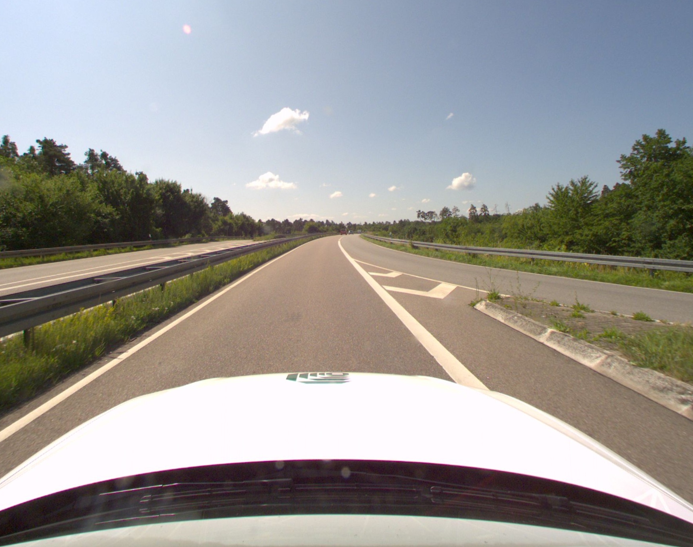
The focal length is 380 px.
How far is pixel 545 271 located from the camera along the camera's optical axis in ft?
48.4

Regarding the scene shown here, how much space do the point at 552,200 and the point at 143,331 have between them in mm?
39717

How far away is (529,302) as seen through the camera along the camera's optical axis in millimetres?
7382

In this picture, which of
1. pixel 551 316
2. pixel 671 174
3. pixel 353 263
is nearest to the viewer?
pixel 551 316

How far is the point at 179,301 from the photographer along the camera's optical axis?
773 centimetres

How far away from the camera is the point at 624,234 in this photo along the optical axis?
93.4ft

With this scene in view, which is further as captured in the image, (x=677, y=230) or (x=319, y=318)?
(x=677, y=230)

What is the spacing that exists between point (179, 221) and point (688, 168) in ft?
163

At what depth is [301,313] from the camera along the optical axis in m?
6.97

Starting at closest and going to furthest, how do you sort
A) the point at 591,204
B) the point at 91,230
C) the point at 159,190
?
the point at 91,230
the point at 591,204
the point at 159,190

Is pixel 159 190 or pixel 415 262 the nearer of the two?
pixel 415 262

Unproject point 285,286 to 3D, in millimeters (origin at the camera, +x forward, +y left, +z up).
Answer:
(10265, 1694, -328)

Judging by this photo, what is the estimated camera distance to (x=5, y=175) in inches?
1100

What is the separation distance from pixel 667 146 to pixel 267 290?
32100 millimetres

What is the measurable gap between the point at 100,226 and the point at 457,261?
1137 inches

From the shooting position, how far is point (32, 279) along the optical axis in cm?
1178

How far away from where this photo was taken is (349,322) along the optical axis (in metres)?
6.32

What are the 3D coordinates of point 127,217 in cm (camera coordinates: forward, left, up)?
(3578, 2189, 543)

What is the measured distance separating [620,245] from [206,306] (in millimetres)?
29978

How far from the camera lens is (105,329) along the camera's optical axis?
16.4ft

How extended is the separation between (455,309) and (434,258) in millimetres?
14390

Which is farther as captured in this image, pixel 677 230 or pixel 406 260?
pixel 677 230

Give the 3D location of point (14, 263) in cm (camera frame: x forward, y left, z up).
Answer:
(1655, 1557, 42)
